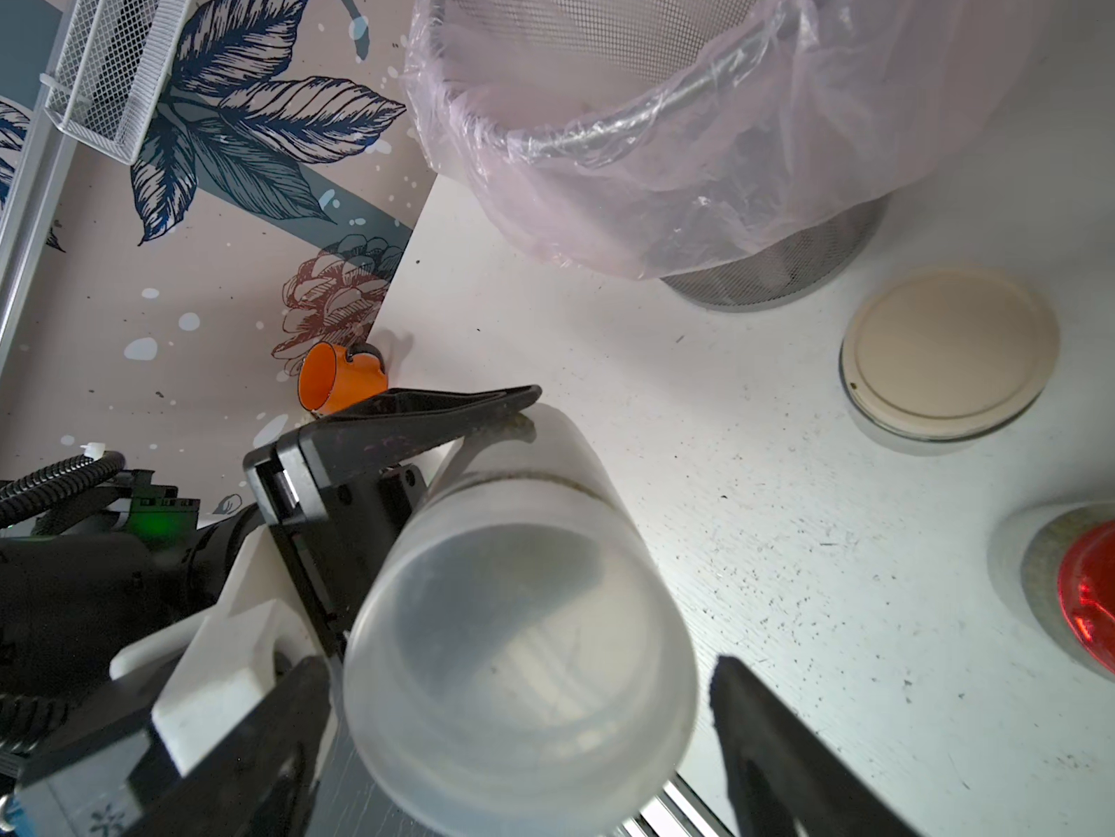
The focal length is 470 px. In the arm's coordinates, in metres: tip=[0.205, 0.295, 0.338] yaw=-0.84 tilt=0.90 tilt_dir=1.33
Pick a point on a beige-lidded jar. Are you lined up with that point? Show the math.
Beige-lidded jar: pixel (950, 356)
Spot straight below the gripper: (769, 578)
Error right in the picture ≈ 0.107 m
Error up in the picture ≈ 0.107 m
Picture right, in the arm's axes = (cos(yaw), sin(yaw)) = (cos(-0.84), sin(-0.84)) = (0.667, -0.745)
Picture up, in the arm's axes = (-sin(yaw), cos(yaw)) = (0.745, 0.667)
Move = error right × picture right + error up × picture up = 0.107 × (0.667, -0.745) + 0.107 × (0.745, 0.667) = (0.151, -0.008) m
Goal = tip + move = (0.205, 0.295) + (0.151, -0.008) = (0.356, 0.287) m
Distance to move = √(0.151² + (-0.008)²) = 0.151 m
Lined up (within 0.02 m)? 0.151 ≥ 0.02, so no
